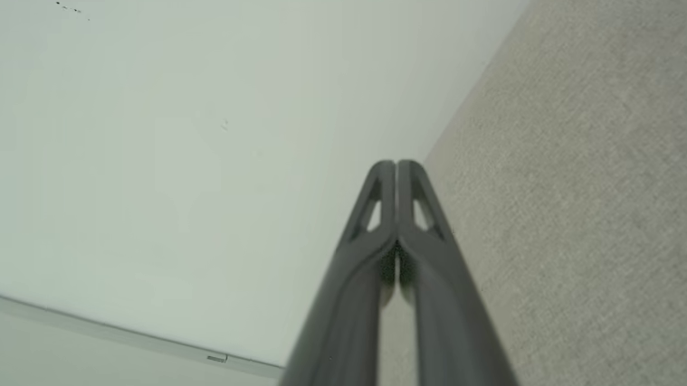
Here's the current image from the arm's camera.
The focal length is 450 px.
**Question:** Can you measure pixel [91, 31] to pixel [93, 127], in cm? Just the number.
**Answer:** 16.7

**Question:** Work out how far pixel [574, 80] is from the camera's viewpoint. Report lengths in cm. Just the number.
**Answer:** 25.9

**Question:** in the picture how much farther away pixel [79, 324] is than pixel [510, 164]
Report lengths in cm. Just the number.
**Answer:** 82.5

**Question:** Pixel [79, 324] is how far from pixel [510, 164], in cm? Just the number.
**Answer:** 114.9

**Question:** How far is pixel [574, 80] located from pixel [397, 54], in cm? Just the number.
**Answer:** 39.0

